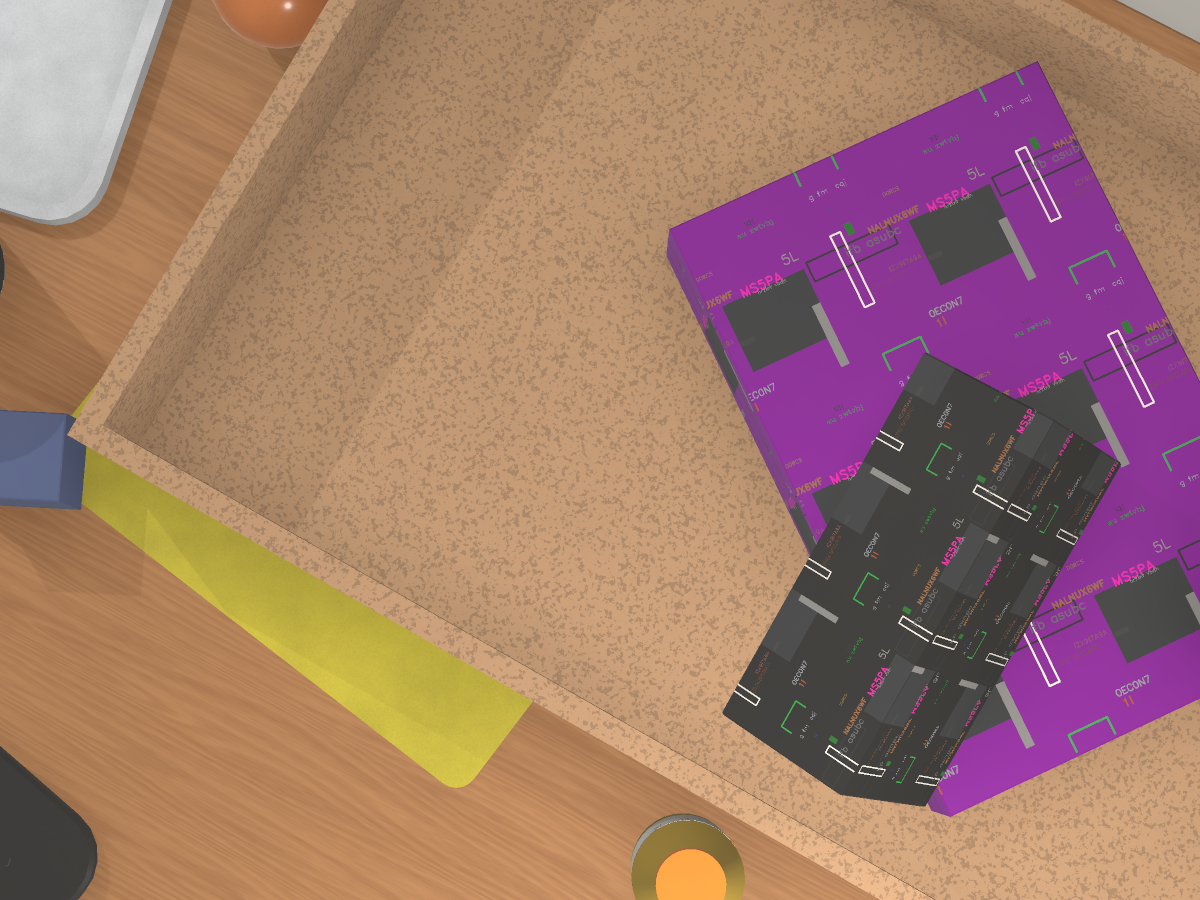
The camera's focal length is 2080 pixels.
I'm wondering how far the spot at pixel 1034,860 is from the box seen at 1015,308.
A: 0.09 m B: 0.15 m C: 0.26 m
C
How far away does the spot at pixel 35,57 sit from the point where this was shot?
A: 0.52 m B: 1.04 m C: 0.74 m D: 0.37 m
B
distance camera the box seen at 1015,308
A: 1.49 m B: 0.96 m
B
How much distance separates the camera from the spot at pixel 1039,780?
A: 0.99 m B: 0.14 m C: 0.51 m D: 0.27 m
A
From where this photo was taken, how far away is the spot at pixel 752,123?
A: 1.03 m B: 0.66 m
A
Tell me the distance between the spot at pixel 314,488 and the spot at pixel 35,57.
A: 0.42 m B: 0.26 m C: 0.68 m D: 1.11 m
B
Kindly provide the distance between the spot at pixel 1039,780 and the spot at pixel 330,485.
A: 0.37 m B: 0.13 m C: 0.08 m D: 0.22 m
A
